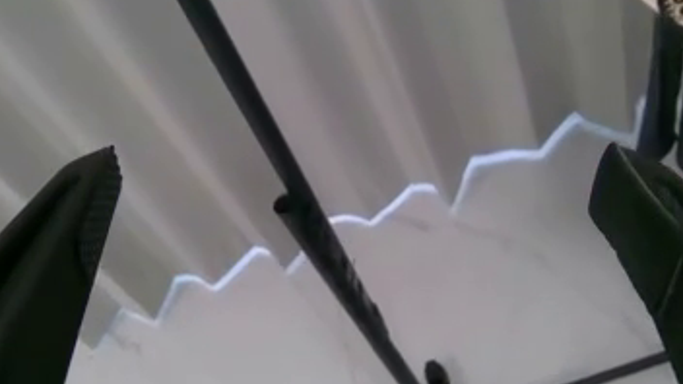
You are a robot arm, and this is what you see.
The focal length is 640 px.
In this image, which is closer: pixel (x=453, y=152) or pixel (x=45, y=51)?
Pixel (x=45, y=51)
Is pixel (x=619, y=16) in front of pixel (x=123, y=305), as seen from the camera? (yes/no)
Yes
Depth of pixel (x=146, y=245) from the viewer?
Around 148 cm
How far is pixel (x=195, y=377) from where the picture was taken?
Around 142 cm
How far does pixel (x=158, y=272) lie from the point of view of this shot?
Around 154 cm
